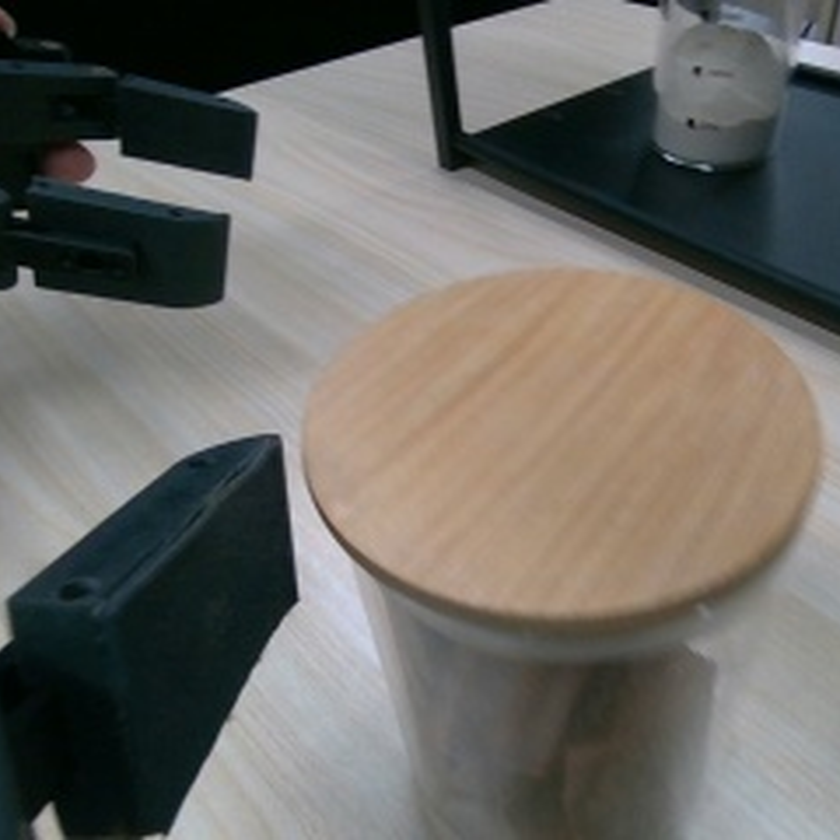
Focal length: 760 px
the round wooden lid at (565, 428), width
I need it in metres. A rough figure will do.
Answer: 0.06
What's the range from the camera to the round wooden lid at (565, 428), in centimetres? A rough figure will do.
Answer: 10
